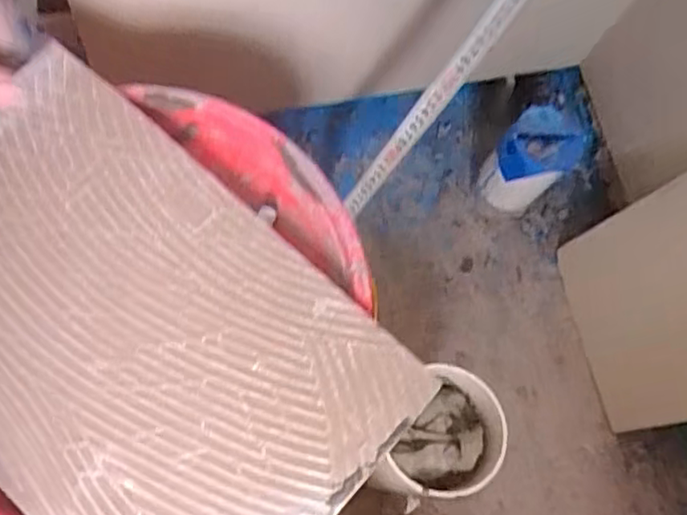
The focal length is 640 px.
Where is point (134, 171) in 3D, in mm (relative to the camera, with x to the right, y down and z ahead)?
(-136, -56, 401)

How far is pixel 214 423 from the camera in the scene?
363 millimetres

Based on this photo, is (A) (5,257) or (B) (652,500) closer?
(A) (5,257)

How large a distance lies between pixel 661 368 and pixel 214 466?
552 millimetres

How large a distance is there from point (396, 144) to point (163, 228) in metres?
0.287

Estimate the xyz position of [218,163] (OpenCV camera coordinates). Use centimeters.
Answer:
(-8.8, -6.5, 44.1)

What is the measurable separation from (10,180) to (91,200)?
0.054 metres

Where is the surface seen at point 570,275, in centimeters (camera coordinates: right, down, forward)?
(26.4, 2.4, 81.5)

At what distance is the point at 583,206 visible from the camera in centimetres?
84.5

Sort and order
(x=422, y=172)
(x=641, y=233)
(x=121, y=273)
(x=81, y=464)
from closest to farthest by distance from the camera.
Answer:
(x=81, y=464) < (x=121, y=273) < (x=641, y=233) < (x=422, y=172)

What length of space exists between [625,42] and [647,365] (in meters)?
0.361

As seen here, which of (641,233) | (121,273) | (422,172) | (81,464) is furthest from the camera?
(422,172)

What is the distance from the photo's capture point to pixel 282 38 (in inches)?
29.67

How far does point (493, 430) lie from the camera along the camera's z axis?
569mm

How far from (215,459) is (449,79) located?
37.1 cm

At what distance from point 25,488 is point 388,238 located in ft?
1.739

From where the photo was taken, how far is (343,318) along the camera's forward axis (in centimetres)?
39.4

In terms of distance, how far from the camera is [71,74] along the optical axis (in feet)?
1.363

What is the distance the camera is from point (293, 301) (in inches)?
15.41

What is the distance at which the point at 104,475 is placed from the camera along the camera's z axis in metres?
0.341

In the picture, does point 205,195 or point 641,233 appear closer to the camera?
point 205,195

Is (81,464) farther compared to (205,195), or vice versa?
(205,195)

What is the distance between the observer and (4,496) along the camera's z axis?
1.094 feet
